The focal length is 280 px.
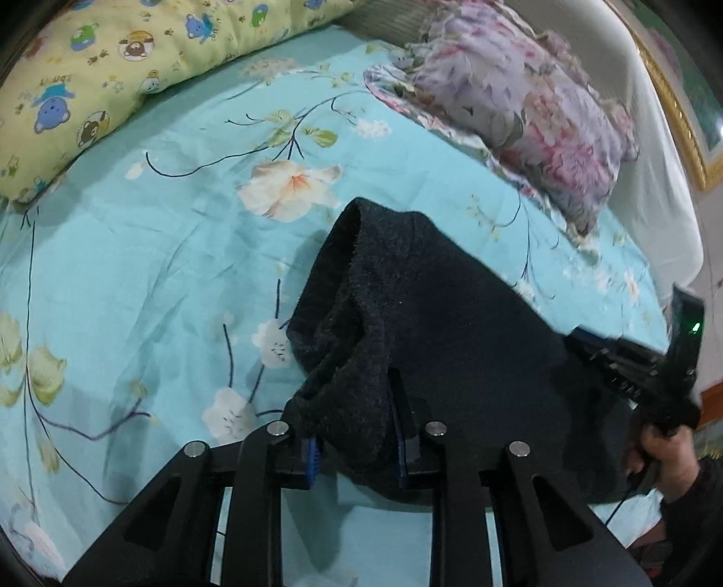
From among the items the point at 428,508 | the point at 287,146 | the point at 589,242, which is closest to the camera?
the point at 428,508

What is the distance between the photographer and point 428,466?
0.06m

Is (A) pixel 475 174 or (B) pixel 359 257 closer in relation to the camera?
(B) pixel 359 257

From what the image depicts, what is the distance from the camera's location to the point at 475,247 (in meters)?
0.21

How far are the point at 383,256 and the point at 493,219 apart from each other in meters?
0.19

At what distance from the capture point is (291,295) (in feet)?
0.46

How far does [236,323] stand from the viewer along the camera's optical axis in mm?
123

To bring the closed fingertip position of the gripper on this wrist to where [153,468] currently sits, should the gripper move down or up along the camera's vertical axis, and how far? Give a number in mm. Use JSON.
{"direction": "down", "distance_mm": 38}

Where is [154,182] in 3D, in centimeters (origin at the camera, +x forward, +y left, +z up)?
(12.6, 12.3, 7.4)

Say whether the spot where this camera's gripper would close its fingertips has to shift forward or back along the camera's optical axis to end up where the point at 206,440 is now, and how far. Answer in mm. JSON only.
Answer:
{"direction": "back", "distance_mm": 32}

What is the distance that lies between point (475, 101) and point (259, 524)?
0.38 meters

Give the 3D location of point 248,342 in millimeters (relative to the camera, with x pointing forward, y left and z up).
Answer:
(123, 50, -18)

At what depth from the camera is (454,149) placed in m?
0.26

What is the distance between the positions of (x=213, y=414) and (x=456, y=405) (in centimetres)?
11.9

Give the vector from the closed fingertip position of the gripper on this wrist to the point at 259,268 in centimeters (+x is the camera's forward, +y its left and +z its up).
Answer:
(0.7, 4.9, 5.3)

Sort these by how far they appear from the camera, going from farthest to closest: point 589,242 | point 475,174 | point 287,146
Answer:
1. point 589,242
2. point 475,174
3. point 287,146

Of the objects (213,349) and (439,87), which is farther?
(439,87)

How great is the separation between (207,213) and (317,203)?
0.222 ft

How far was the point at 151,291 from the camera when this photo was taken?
10.9 centimetres

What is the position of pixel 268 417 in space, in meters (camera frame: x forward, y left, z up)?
(0.114, 0.039, -0.051)

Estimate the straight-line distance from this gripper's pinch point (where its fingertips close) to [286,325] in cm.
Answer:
4.1

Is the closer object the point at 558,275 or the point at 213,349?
the point at 213,349

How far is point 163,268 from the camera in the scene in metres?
0.12

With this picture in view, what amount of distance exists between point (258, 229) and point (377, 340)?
0.09 meters

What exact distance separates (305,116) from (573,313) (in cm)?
35.2

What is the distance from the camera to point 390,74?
0.840 feet

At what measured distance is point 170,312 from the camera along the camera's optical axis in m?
0.11
